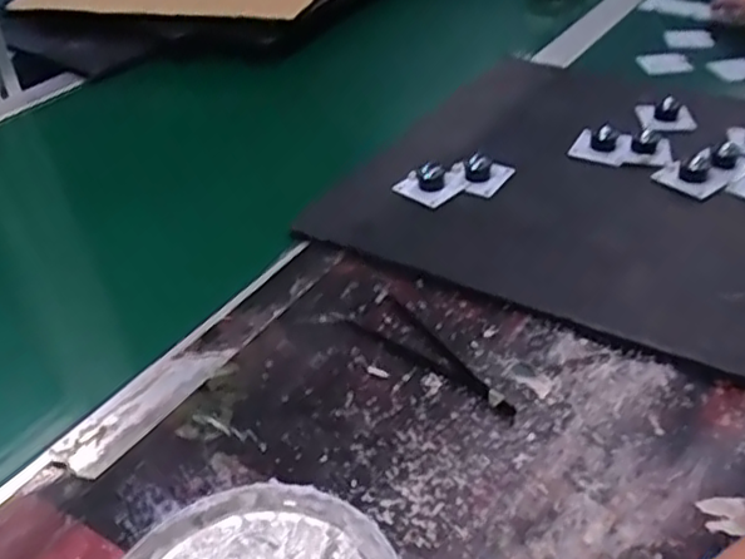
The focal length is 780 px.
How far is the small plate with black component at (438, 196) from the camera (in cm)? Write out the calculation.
Opposite edges: (391, 189), (464, 176)
Real size across the line of sight ≈ 5.6 cm
Apparent size = √((464 - 391)² + (189 - 176)²) = 74 px
Distance from the camera = focal length × real size / apparent size = 780 × 5.6 / 74 = 59.0 cm
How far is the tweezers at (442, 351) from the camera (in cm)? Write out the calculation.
Opposite edges: (347, 318), (515, 416)
Real size across the line of sight ≈ 11.3 cm
Apparent size = √((515 - 347)² + (416 - 318)²) = 194 px
Distance from the camera = focal length × real size / apparent size = 780 × 11.3 / 194 = 45.4 cm
